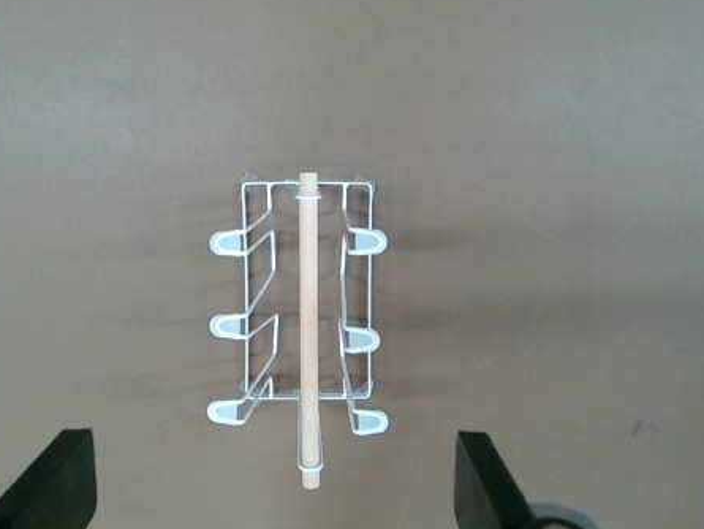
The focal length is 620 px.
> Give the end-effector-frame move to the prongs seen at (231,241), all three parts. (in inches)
left by 2.1 inches, up by 1.2 inches, forward by 12.6 inches
